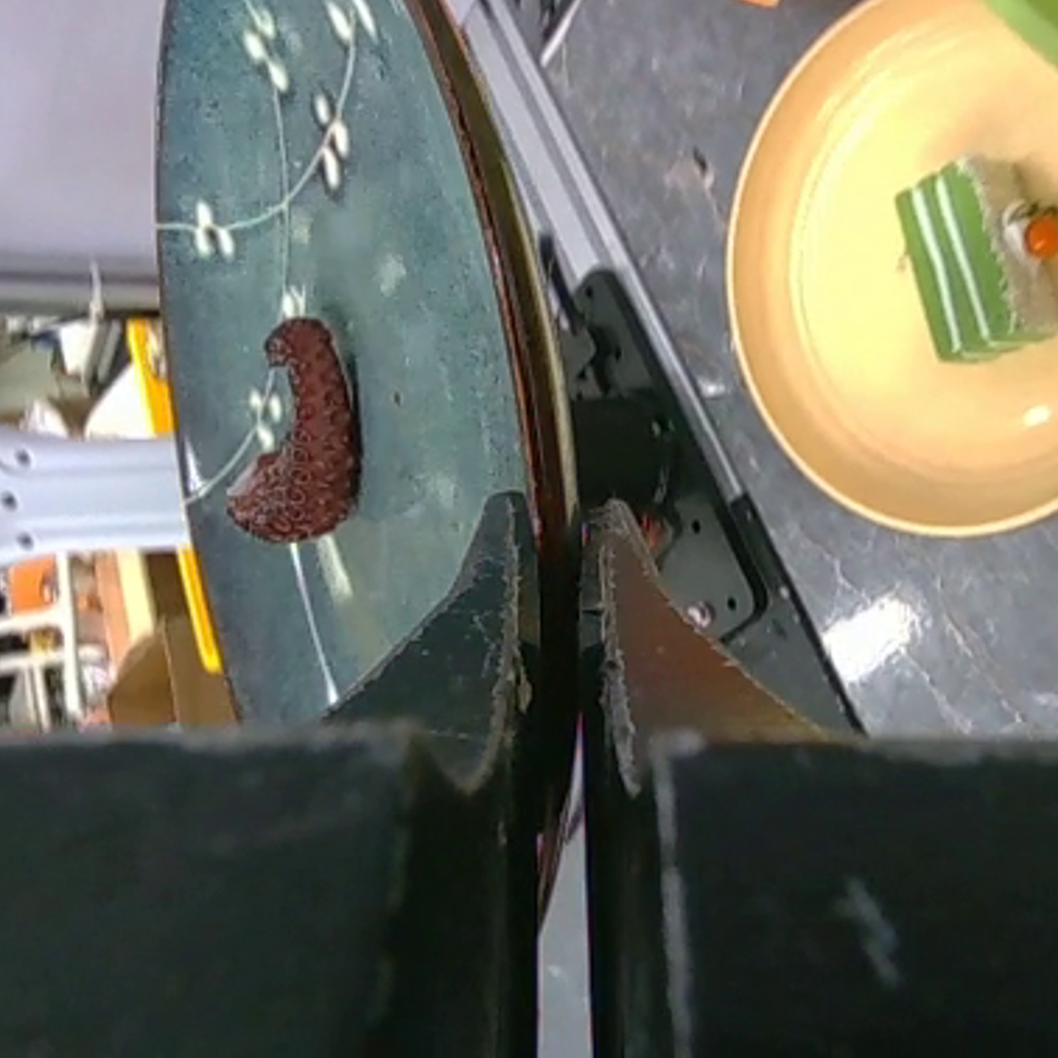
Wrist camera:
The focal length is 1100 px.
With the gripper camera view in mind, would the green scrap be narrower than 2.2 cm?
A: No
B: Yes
A
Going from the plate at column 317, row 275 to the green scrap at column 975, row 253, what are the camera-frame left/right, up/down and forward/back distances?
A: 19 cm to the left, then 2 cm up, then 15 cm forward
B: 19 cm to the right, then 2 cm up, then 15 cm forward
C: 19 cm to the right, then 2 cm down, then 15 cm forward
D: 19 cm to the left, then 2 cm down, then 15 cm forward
B
